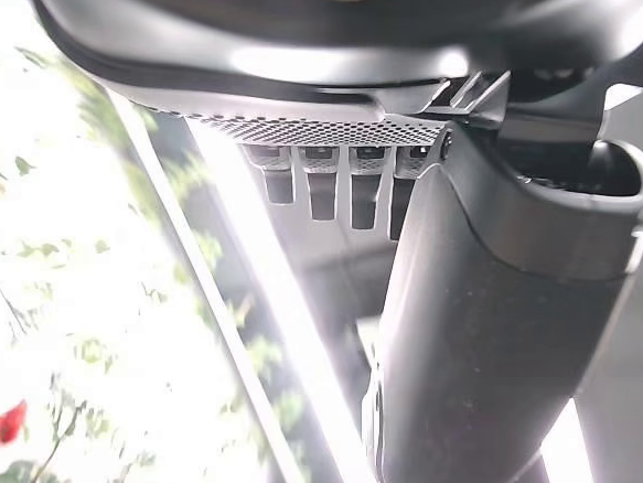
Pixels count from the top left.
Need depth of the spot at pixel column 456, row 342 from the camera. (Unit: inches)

2.5

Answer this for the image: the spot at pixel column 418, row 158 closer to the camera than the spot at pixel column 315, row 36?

No.

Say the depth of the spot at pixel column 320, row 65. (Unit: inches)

2.1

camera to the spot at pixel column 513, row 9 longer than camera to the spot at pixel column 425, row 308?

No.

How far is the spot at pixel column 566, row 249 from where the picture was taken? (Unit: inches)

2.0

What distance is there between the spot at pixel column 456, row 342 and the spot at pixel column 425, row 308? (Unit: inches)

0.4

